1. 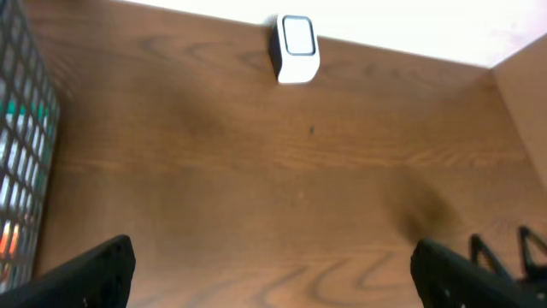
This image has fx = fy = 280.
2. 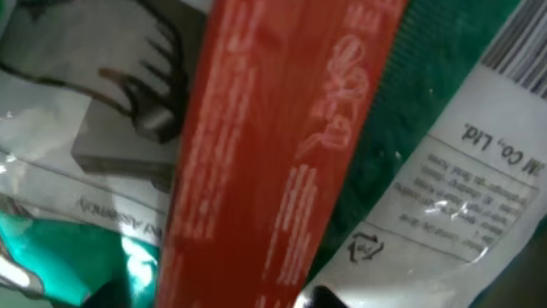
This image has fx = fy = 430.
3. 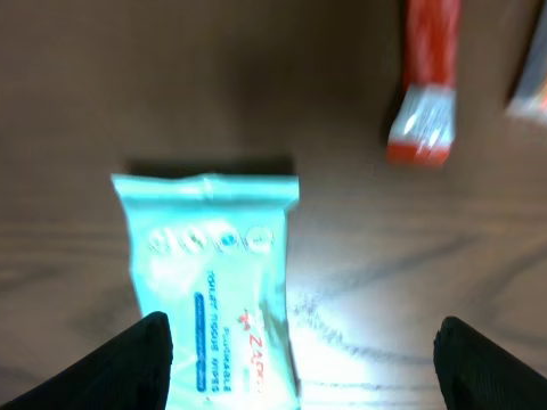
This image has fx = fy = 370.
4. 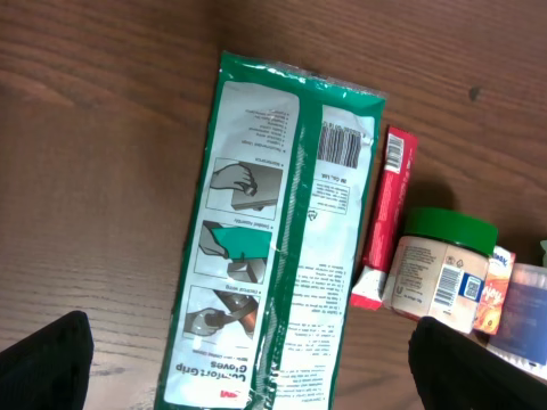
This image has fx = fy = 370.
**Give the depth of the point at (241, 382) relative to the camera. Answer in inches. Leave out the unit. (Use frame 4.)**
10.6

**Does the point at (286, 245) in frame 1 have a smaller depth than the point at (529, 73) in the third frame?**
nope

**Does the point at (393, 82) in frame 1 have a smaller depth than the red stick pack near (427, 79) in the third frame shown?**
nope

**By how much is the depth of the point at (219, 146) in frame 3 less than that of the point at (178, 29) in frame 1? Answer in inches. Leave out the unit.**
14.9

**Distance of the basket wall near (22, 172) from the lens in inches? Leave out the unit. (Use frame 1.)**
11.0

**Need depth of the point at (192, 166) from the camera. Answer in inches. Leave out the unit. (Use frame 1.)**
18.9

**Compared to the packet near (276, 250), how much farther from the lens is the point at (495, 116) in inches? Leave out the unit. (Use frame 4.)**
3.5

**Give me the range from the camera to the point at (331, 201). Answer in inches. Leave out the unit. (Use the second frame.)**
2.9

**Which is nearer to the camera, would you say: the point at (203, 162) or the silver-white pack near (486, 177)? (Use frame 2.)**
point at (203, 162)

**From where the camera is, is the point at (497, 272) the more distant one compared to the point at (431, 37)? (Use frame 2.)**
yep

